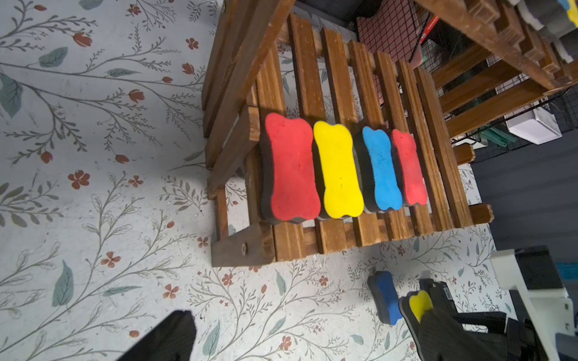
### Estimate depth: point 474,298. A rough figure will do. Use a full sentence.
Along the camera's viewing axis, point 474,298 is 0.49 m out.

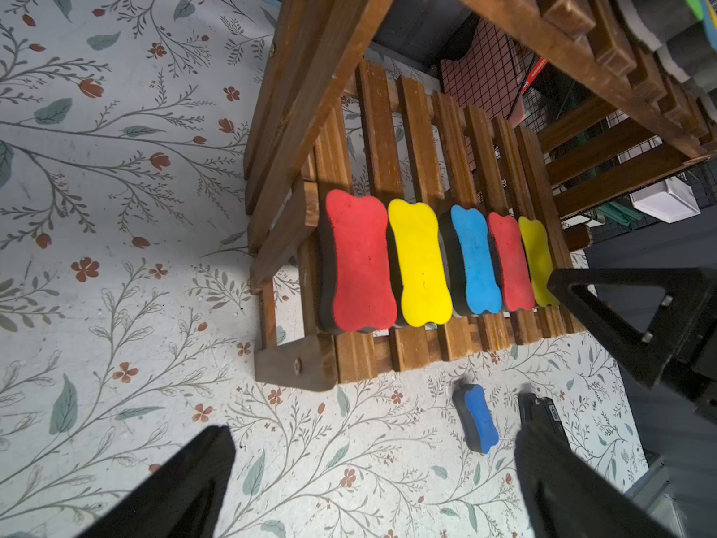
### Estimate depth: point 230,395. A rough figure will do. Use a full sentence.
Along the camera's viewing axis, point 230,395 is 0.26 m out.

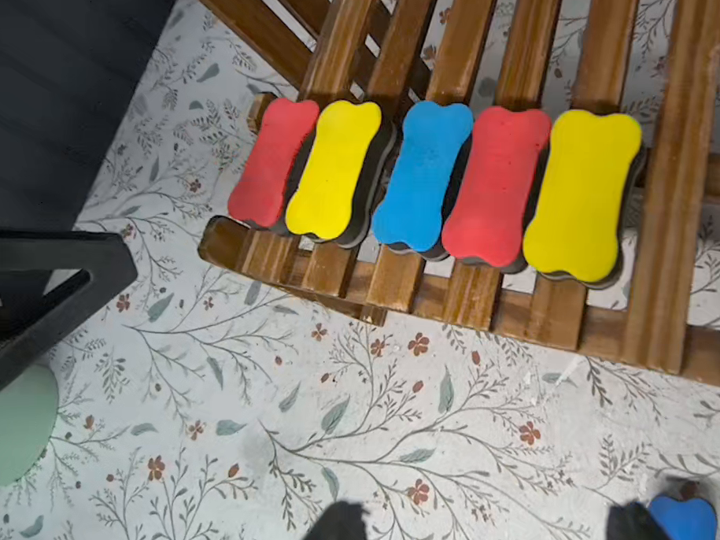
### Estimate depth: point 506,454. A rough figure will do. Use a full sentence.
Along the camera's viewing axis, point 506,454 is 0.36 m out.

